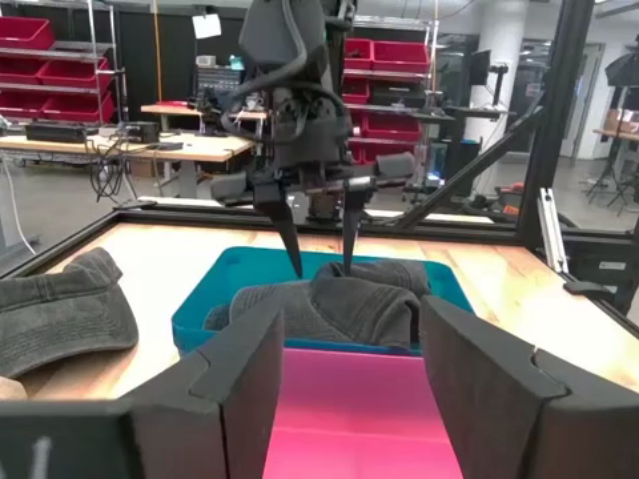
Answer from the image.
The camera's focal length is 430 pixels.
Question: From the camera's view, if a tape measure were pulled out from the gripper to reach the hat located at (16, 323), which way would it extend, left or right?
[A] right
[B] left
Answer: B

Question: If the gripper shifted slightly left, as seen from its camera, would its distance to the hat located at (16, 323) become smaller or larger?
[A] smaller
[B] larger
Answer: A

